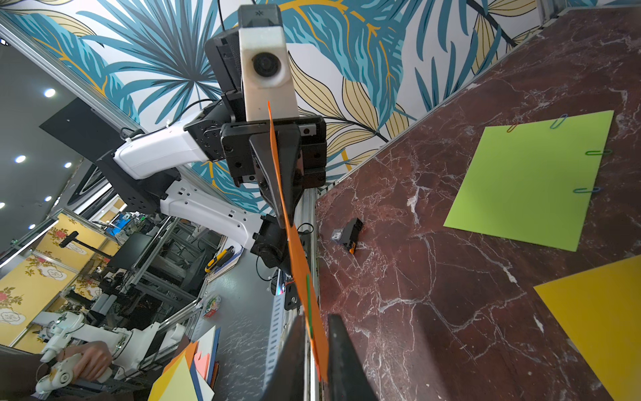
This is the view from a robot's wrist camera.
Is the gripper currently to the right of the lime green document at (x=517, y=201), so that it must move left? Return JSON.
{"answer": false}
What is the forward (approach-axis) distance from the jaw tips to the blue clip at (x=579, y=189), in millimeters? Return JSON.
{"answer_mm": 197}
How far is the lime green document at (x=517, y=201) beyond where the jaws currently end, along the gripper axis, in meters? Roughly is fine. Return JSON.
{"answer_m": 0.23}
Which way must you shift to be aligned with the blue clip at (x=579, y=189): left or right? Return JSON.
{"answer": "right"}
